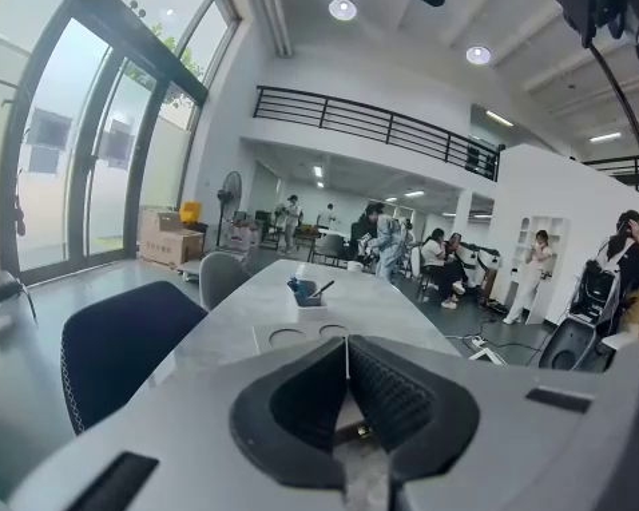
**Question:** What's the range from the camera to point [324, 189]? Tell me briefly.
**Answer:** 6.13 m, roughly.

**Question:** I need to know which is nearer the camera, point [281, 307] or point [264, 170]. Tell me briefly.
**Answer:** Point [281, 307].

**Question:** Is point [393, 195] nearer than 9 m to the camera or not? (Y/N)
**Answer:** Y

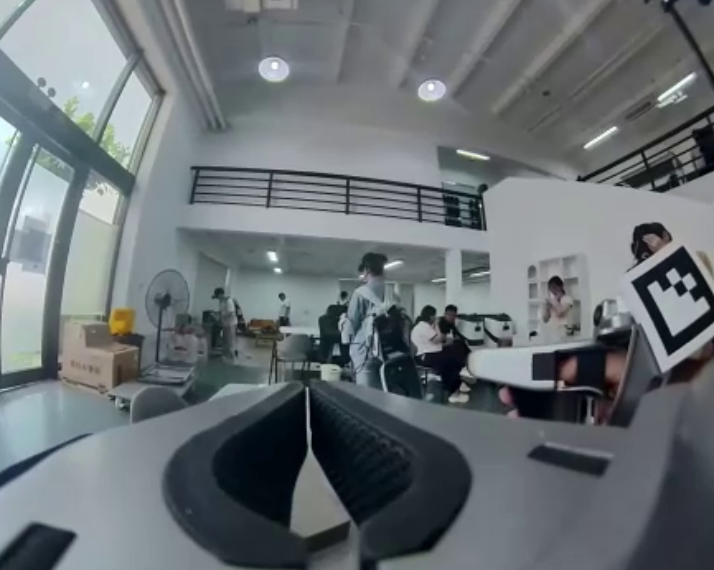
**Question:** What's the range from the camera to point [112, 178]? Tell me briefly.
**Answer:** 1.95 m, roughly.

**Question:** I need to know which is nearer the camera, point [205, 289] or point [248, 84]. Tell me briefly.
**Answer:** Point [248, 84].

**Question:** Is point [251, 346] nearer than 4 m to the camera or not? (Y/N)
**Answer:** N

